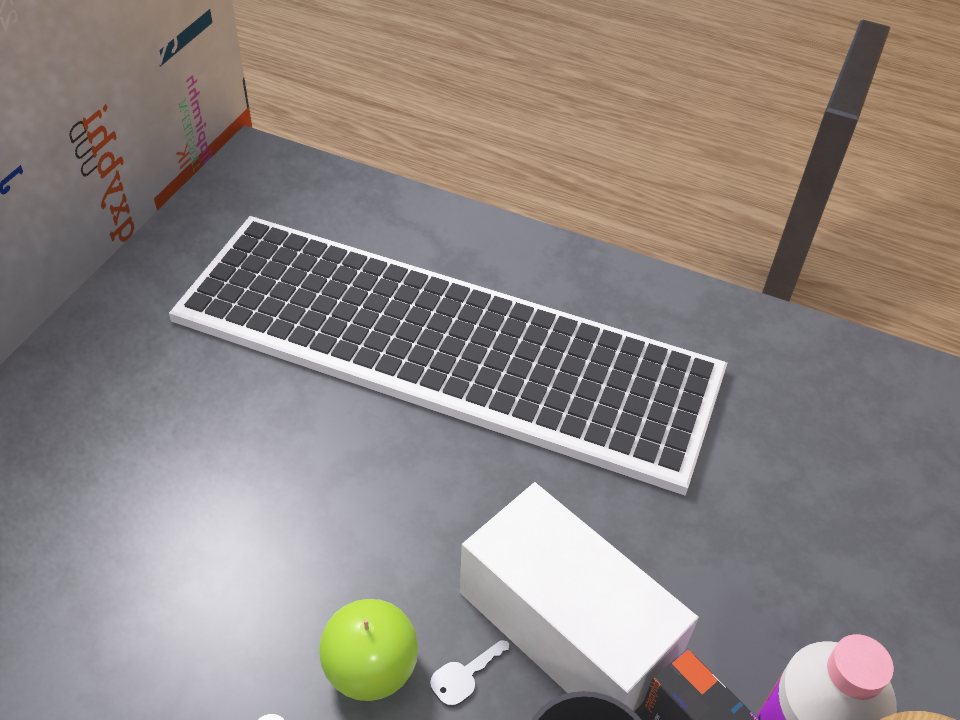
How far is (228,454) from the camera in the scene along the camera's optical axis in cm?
75.8

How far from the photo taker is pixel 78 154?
0.807m

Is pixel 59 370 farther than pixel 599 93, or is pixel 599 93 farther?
pixel 599 93

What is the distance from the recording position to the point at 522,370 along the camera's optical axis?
0.799 meters

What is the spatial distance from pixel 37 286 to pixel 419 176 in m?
1.398

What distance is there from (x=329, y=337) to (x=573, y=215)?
1344 millimetres

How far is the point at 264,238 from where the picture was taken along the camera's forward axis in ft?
2.909

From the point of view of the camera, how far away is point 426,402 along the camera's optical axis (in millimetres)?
785

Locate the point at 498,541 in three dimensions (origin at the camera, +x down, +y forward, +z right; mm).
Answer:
(114, 643, 12)

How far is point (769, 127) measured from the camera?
2.312m

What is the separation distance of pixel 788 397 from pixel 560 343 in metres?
0.186

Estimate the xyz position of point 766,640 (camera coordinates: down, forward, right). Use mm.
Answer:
(185, 676, 189)

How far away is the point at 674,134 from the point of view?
2282 millimetres

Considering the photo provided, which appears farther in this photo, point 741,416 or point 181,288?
point 181,288

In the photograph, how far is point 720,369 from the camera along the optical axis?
81.1 centimetres

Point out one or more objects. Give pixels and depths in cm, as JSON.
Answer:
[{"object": "key", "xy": [462, 676], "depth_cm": 64.9}, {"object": "bottle", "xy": [834, 683], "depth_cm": 53.3}]

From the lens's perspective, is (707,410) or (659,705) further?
(707,410)

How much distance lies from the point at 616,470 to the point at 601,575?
5.43 inches
